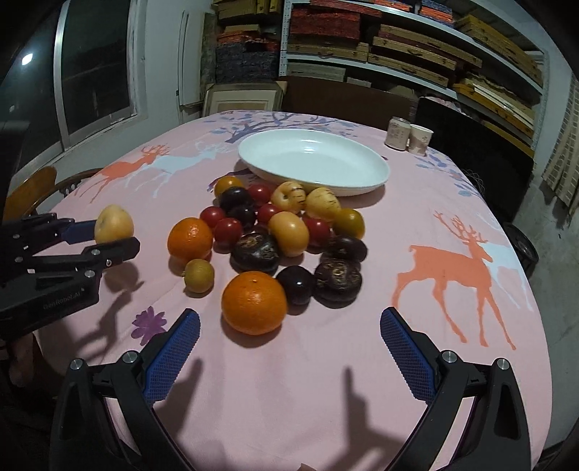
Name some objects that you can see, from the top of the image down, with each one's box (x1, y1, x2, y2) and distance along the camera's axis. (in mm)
- tin can: [385, 117, 411, 151], 492 mm
- paper cup: [408, 124, 433, 156], 486 mm
- white oval plate: [238, 129, 390, 196], 384 mm
- orange fruit: [214, 176, 244, 197], 256 mm
- red cherry tomato: [248, 184, 272, 208], 262 mm
- red cherry tomato: [257, 203, 281, 225], 229 mm
- red cherry tomato: [200, 206, 226, 229], 223 mm
- orange fruit: [167, 217, 213, 263], 180 mm
- red cherry tomato: [303, 217, 331, 247], 216 mm
- red cherry tomato: [214, 218, 243, 250], 207 mm
- dark wrinkled mangosteen: [231, 232, 280, 274], 191 mm
- dark wrinkled mangosteen: [325, 235, 368, 263], 191 mm
- dark wrinkled mangosteen: [314, 259, 362, 303], 175 mm
- dark wrinkled mangosteen: [276, 265, 316, 305], 165 mm
- orange fruit: [221, 271, 287, 335], 137 mm

